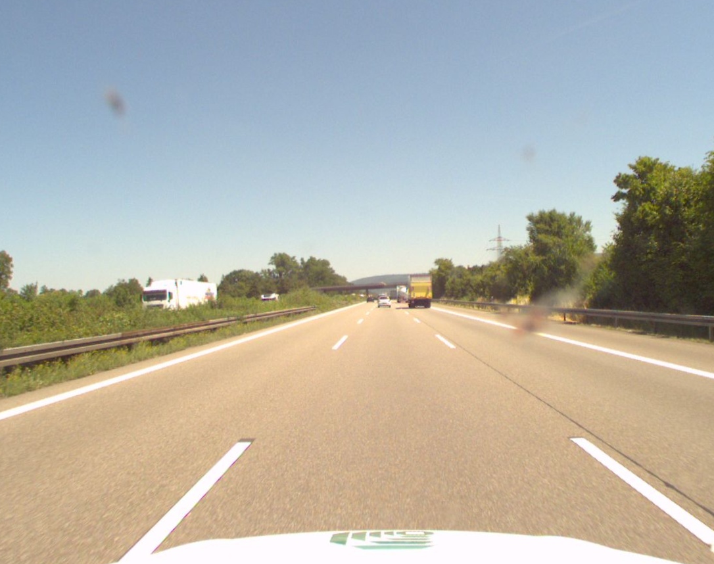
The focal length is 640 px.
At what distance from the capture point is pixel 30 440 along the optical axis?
7033 mm

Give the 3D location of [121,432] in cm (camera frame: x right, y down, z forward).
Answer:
(-271, 172, 740)

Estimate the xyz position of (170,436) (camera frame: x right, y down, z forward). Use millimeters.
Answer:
(-2058, 1696, 7095)

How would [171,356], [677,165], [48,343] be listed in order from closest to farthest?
[48,343] → [171,356] → [677,165]

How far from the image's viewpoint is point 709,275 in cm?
2373

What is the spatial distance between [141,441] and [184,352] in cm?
1209

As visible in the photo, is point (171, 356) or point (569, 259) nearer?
point (171, 356)

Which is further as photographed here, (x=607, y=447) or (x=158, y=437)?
(x=158, y=437)

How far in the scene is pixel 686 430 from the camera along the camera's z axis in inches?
268

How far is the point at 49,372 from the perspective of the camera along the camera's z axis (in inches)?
467

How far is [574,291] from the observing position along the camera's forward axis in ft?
139

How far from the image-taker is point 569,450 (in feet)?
19.9

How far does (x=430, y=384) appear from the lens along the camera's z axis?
10.8 meters

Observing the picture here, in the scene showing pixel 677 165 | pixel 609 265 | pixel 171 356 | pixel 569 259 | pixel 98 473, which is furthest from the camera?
pixel 569 259

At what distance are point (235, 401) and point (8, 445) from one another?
322 centimetres

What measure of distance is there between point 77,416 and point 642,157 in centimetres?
3027

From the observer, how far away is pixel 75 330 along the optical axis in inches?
556

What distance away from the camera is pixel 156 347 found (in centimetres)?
1730

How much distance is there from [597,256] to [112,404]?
37584 mm

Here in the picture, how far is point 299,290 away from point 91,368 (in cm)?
5032

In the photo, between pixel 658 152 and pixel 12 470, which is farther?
pixel 658 152

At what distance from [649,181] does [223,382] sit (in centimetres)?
2368

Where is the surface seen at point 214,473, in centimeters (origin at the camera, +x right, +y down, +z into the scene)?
(-124, 164, 552)
